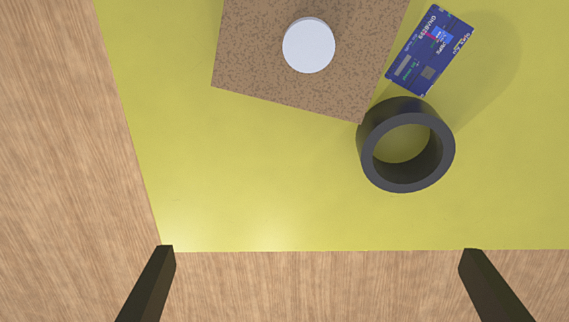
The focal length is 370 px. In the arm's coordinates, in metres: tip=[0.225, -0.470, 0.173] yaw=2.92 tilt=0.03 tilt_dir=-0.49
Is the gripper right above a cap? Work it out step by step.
Cap: at (308, 45)
Going straight down, the gripper lands at: (307, 49)
Gap right in the image ≈ 0.001 m
Gap up in the image ≈ 0.004 m
Image right, in the arm's axes = (cos(yaw), sin(yaw)) = (cos(2.92), sin(2.92)) = (-0.976, 0.220)
Image up, in the arm's axes = (-sin(yaw), cos(yaw)) = (-0.220, -0.976)
Move = gap right × image right + gap up × image up = 0.001 × (-0.976, 0.220) + 0.004 × (-0.220, -0.976) = (-0.002, -0.004) m
Target = tip + move = (0.225, -0.470) + (-0.002, -0.004) = (0.223, -0.474) m
Length of the move = √((-0.002)² + (-0.004)²) = 0.004 m
Lined up (within 0.02 m)? 0.004 < 0.02, so yes
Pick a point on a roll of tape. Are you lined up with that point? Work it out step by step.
Roll of tape: at (413, 168)
Going straight down, the gripper lands at: (307, 49)
Gap right in the image ≈ 0.133 m
Gap up in the image ≈ -0.148 m
Image right, in the arm's axes = (cos(yaw), sin(yaw)) = (cos(2.92), sin(2.92)) = (-0.976, 0.220)
Image up, in the arm's axes = (-sin(yaw), cos(yaw)) = (-0.220, -0.976)
Move = gap right × image right + gap up × image up = 0.133 × (-0.976, 0.220) + (-0.148) × (-0.220, -0.976) = (-0.097, 0.174) m
Target = tip + move = (0.225, -0.470) + (-0.097, 0.174) = (0.128, -0.296) m
Length of the move = √((-0.097)² + 0.174²) = 0.199 m
Lined up (within 0.02 m)? 0.199 ≥ 0.02, so no
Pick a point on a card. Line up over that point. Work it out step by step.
Card: at (429, 51)
Going straight down, the gripper lands at: (307, 49)
Gap right in the image ≈ 0.131 m
Gap up in the image ≈ -0.014 m
Image right, in the arm's axes = (cos(yaw), sin(yaw)) = (cos(2.92), sin(2.92)) = (-0.976, 0.220)
Image up, in the arm's axes = (-sin(yaw), cos(yaw)) = (-0.220, -0.976)
Move = gap right × image right + gap up × image up = 0.131 × (-0.976, 0.220) + (-0.014) × (-0.220, -0.976) = (-0.125, 0.042) m
Target = tip + move = (0.225, -0.470) + (-0.125, 0.042) = (0.100, -0.428) m
Length of the move = √((-0.125)² + 0.042²) = 0.132 m
Already lined up (within 0.02 m)? 0.132 ≥ 0.02, so no
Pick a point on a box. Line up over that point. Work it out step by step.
Box: at (324, 89)
Going straight down, the gripper lands at: (307, 49)
Gap right in the image ≈ 0.019 m
Gap up in the image ≈ -0.043 m
Image right, in the arm's axes = (cos(yaw), sin(yaw)) = (cos(2.92), sin(2.92)) = (-0.976, 0.220)
Image up, in the arm's axes = (-sin(yaw), cos(yaw)) = (-0.220, -0.976)
Move = gap right × image right + gap up × image up = 0.019 × (-0.976, 0.220) + (-0.043) × (-0.220, -0.976) = (-0.009, 0.046) m
Target = tip + move = (0.225, -0.470) + (-0.009, 0.046) = (0.216, -0.424) m
Length of the move = √((-0.009)² + 0.046²) = 0.047 m
Already lined up (within 0.02 m)? 0.047 ≥ 0.02, so no
